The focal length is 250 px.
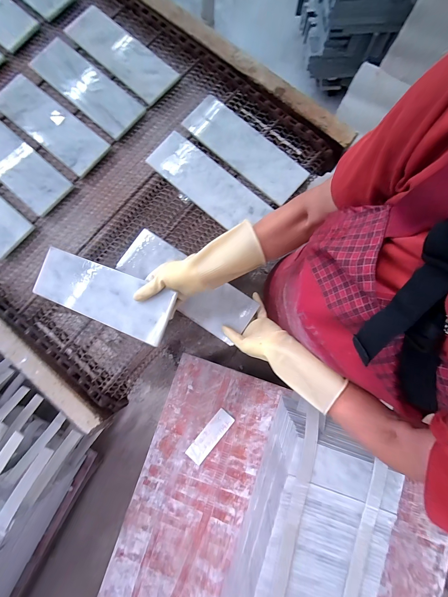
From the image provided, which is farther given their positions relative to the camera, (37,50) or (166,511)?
(166,511)

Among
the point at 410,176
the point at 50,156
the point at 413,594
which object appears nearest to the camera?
the point at 410,176

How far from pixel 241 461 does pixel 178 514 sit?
33.1 cm

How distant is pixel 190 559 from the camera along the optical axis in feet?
3.23

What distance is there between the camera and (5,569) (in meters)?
0.92

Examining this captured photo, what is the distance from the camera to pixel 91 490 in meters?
1.19

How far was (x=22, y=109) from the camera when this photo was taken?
2.111 feet

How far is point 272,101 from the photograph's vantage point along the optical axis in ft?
2.10

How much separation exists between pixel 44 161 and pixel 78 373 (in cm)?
51.6

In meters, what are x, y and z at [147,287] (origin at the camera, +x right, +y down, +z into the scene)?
(-0.133, -0.020, 0.431)

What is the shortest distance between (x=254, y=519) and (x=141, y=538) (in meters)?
0.51

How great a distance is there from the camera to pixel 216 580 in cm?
96.9

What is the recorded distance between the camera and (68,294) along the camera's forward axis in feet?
1.66

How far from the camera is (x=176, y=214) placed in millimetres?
592

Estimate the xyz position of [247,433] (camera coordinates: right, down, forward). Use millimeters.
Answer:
(97, 562, 1031)

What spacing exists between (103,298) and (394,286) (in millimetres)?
463

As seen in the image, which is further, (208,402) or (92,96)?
(208,402)

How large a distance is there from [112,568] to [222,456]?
0.62 metres

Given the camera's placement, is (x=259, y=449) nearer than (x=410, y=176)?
No

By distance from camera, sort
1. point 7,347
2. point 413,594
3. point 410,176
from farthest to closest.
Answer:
point 413,594, point 7,347, point 410,176

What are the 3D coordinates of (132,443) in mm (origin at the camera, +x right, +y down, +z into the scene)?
(-447, 709, 1213)

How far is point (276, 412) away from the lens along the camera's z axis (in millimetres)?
1034

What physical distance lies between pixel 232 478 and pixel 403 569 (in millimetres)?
695
